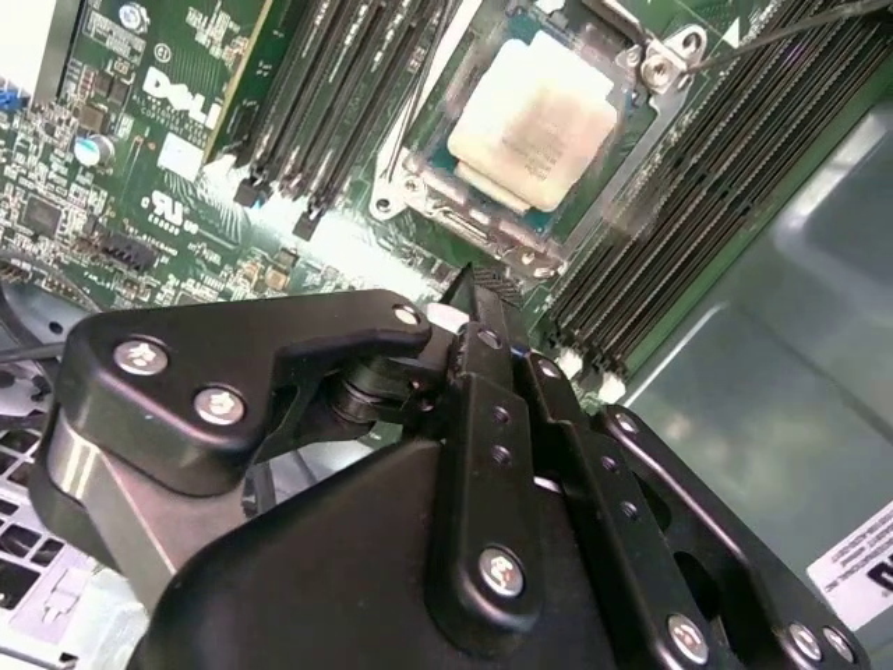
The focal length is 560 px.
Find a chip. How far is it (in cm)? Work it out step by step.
Pixel: (537, 119)
Endpoints: (488, 194), (578, 56)
Size in pixels = √((578 − 488)² + (194 − 56)²) = 165 px
Real size ≈ 4.9 cm
Depth = focal length × real size / size in pixels = 560 × 4.9 / 165 = 16.6 cm
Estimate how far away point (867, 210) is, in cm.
16.8
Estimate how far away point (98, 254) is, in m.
0.203
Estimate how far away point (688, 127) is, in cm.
18.1
